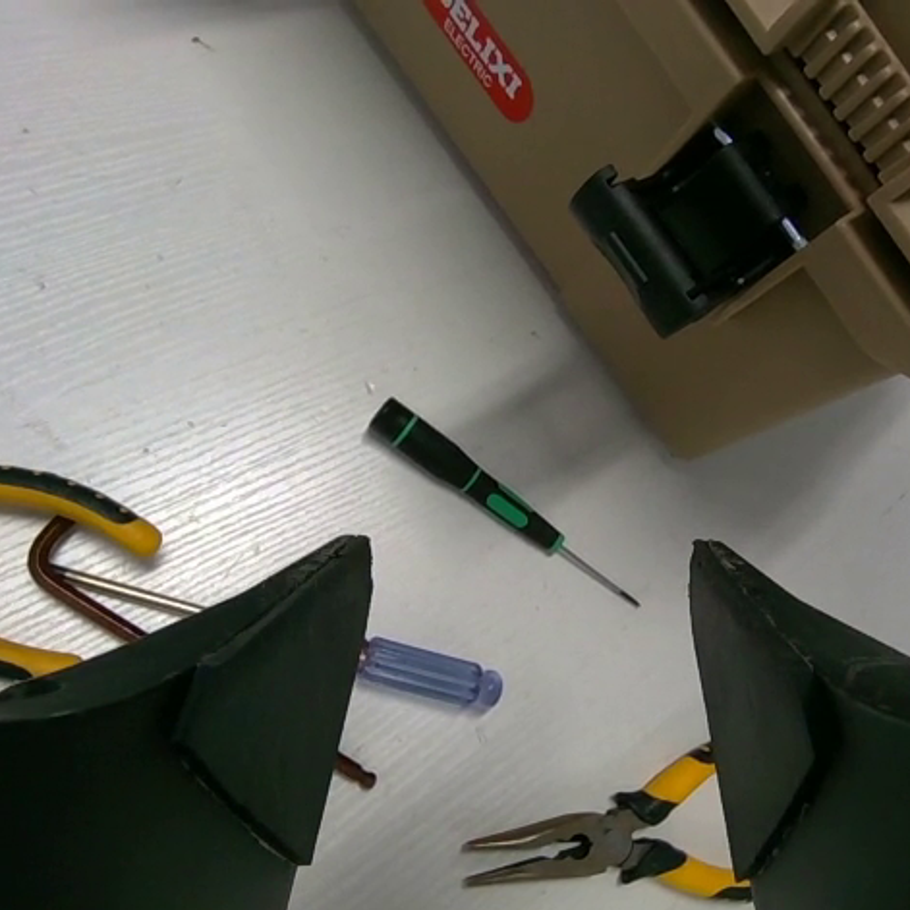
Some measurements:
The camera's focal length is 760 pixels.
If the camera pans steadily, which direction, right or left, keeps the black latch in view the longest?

right

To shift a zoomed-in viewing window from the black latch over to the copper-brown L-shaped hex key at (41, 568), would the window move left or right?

left

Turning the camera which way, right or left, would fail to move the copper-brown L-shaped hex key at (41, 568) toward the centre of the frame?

right

